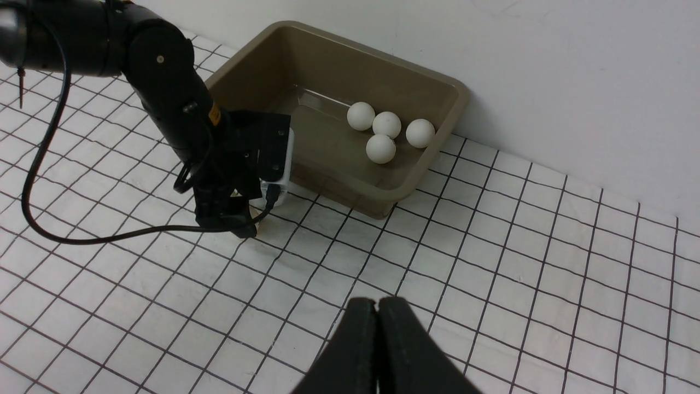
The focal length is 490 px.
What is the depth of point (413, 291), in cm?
56.8
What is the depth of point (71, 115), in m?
0.74
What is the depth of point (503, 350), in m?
0.53
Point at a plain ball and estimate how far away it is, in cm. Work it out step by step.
Pixel: (380, 149)
Opposite edges: (366, 149), (396, 149)
Apparent size = 396 - 366 = 30 px
True size ~ 4.0 cm
Distance from the camera = focal length * true size / apparent size = 490 * 4.0 / 30 = 65.3 cm
